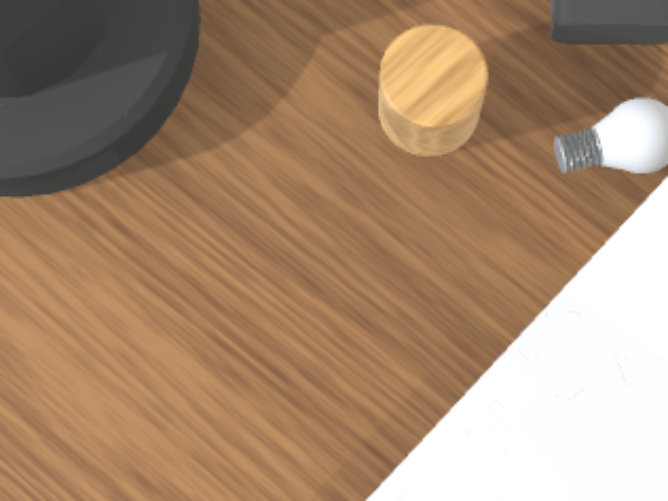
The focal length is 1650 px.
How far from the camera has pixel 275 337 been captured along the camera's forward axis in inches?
22.86

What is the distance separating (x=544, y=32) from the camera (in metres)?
0.603

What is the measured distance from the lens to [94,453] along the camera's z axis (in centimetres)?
57.3

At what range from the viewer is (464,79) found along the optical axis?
0.558m

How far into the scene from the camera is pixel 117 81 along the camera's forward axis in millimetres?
564

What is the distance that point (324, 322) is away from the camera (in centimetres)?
58.2
